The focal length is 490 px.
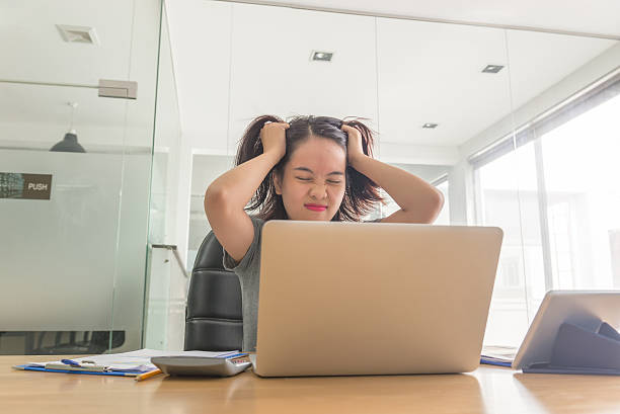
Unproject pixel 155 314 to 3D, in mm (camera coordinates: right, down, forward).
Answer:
(-753, 523, 2377)

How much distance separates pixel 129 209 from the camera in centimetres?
222

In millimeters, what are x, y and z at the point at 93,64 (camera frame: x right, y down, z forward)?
(-1017, -671, 2293)

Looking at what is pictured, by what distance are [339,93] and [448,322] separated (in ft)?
8.76

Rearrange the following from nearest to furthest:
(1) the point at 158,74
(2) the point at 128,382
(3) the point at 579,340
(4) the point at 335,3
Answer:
(2) the point at 128,382, (3) the point at 579,340, (1) the point at 158,74, (4) the point at 335,3

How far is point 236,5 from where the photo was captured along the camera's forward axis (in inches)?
115

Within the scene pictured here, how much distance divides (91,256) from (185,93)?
1.40 meters

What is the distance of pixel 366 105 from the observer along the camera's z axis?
10.3 feet

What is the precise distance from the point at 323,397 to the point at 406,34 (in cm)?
300

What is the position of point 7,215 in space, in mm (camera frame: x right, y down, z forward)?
(-1225, 33, 1977)

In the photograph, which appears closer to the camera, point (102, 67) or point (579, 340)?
point (579, 340)

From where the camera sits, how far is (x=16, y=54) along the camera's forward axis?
6.83ft

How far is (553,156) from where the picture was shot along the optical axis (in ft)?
10.8

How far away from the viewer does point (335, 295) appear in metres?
0.58

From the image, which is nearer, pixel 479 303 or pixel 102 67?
pixel 479 303

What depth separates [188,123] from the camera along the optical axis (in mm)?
3059

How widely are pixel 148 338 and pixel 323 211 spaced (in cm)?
139

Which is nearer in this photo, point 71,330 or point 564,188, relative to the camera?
point 71,330

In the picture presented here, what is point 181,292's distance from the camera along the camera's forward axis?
283cm

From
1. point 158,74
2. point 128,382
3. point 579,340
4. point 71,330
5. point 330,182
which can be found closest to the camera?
point 128,382

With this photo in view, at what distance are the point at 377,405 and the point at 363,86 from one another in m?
2.86

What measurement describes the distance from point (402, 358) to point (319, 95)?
2.67 m

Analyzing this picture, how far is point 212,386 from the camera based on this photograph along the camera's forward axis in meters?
0.55
